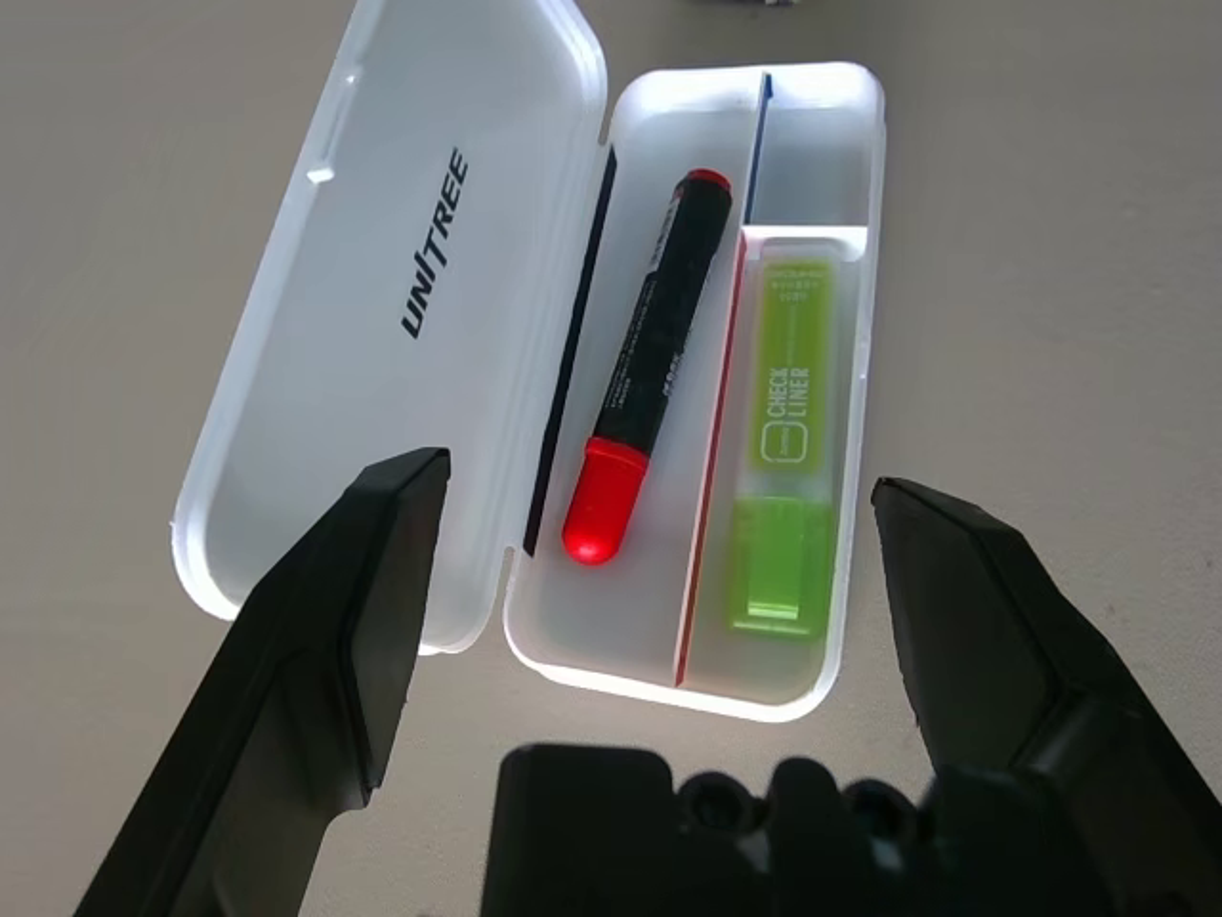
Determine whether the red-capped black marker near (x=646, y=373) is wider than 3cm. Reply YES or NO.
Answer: NO
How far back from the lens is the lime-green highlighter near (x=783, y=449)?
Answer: about 19.9cm
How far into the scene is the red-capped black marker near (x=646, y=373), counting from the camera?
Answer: about 21.6cm
